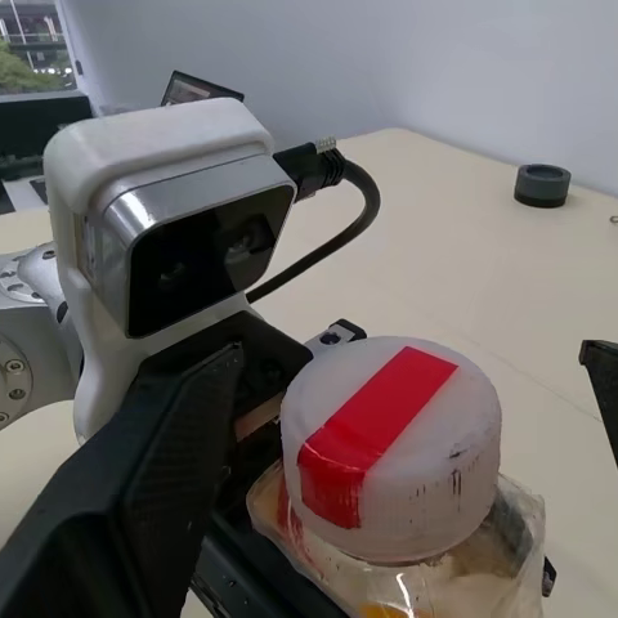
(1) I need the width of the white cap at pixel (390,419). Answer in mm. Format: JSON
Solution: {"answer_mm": 38}
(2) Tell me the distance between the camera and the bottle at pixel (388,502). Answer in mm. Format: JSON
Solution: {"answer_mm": 80}
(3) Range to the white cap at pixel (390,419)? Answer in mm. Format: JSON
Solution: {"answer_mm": 89}
